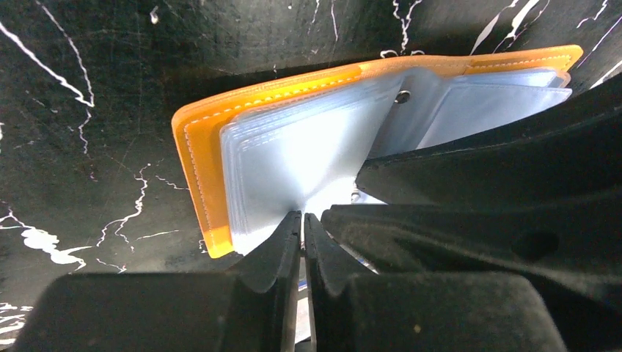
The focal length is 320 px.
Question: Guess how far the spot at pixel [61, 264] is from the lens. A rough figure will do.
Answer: Close to 12 cm.

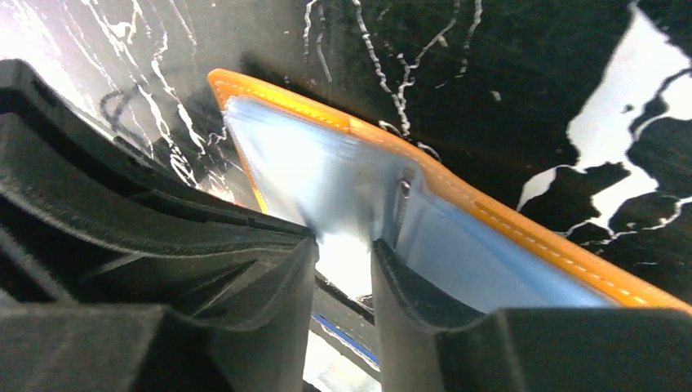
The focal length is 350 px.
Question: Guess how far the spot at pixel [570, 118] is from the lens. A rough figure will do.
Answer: Close to 7 cm.

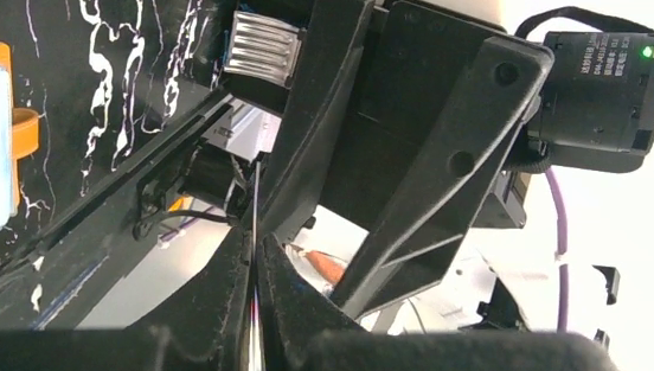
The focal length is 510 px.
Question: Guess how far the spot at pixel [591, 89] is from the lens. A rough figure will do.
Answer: Close to 25 cm.

